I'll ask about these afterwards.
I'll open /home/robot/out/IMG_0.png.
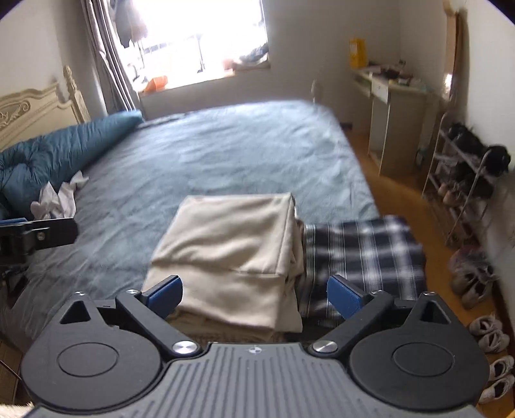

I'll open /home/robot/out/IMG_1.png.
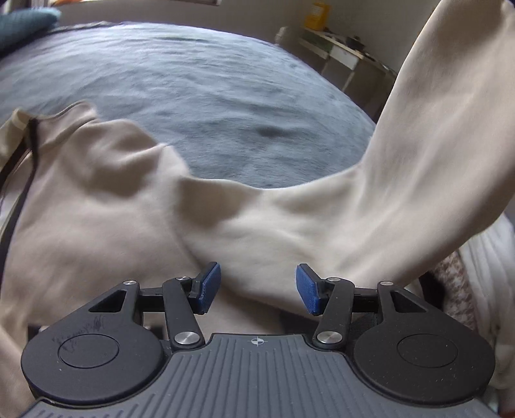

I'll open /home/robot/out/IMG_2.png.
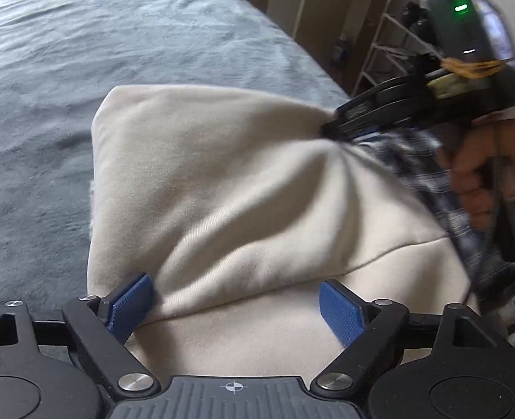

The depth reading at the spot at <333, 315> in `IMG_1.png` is 7.3 centimetres.
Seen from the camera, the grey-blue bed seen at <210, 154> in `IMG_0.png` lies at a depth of 105.2 centimetres.
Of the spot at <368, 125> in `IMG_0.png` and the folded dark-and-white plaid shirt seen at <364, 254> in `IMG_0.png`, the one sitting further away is the spot at <368, 125> in `IMG_0.png`.
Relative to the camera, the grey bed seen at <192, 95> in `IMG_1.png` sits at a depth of 39.7 centimetres.
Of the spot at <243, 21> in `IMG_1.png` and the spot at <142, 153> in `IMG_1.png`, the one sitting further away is the spot at <243, 21> in `IMG_1.png`.
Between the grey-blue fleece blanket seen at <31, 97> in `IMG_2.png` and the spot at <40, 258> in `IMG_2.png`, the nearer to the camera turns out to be the spot at <40, 258> in `IMG_2.png`.
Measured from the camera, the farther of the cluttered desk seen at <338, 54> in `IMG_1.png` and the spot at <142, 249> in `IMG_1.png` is the cluttered desk seen at <338, 54> in `IMG_1.png`.
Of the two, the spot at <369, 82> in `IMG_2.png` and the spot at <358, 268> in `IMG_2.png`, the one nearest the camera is the spot at <358, 268> in `IMG_2.png`.
